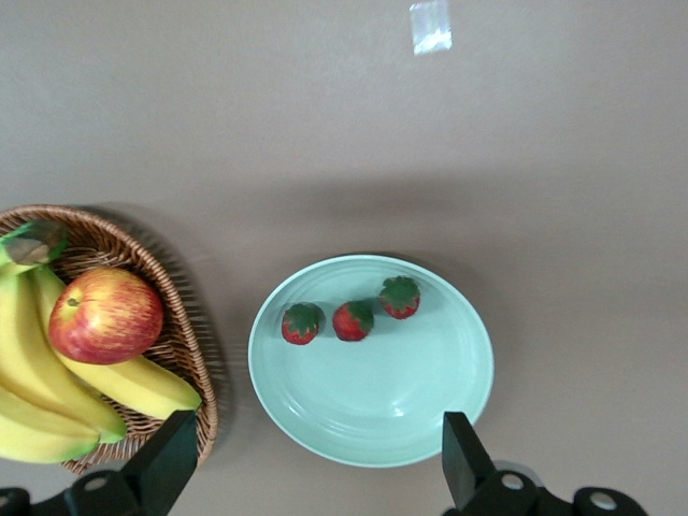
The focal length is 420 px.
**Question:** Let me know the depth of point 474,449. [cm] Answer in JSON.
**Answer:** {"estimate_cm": 12}

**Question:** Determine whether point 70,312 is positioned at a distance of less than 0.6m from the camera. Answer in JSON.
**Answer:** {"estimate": true}

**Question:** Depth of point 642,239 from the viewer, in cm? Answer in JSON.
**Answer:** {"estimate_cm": 30}

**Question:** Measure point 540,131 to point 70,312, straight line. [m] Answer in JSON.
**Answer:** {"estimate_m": 0.36}

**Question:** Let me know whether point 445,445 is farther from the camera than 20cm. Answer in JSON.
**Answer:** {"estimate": false}

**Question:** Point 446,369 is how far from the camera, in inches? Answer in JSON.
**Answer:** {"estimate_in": 14}

